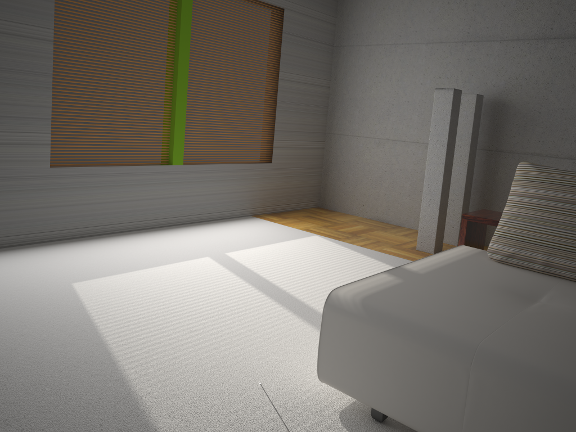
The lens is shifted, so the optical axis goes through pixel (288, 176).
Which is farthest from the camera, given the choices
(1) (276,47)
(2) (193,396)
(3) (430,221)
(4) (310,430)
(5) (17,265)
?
(1) (276,47)

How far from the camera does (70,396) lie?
7.03ft

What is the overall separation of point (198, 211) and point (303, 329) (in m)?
2.86

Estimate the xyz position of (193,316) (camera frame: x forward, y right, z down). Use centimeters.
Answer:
(307, -59, 87)

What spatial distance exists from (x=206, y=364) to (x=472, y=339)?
1.33 meters

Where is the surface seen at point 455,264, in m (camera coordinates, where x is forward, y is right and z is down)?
(2.85, 0.96, 0.50)

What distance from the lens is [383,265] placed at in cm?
455

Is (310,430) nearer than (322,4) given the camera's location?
Yes

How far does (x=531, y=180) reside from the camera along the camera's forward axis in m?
3.05

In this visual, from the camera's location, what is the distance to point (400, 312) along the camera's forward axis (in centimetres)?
205

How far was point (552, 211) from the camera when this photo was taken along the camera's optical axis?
9.32 ft

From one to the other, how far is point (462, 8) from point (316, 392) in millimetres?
4926

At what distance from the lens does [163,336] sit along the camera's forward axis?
2.79 metres

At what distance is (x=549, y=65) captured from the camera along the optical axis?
5.19 meters

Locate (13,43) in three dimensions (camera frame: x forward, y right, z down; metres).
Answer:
(3.95, -2.18, -1.05)

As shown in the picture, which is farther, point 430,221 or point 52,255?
point 430,221

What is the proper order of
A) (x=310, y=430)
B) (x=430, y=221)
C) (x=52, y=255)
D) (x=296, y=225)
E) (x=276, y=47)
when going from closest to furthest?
(x=310, y=430) → (x=52, y=255) → (x=430, y=221) → (x=296, y=225) → (x=276, y=47)

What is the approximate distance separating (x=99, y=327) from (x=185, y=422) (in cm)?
104

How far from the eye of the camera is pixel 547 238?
110 inches

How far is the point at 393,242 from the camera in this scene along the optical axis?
5.50m

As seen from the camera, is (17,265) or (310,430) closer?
(310,430)

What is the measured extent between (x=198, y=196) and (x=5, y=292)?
257cm

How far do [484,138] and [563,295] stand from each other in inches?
137
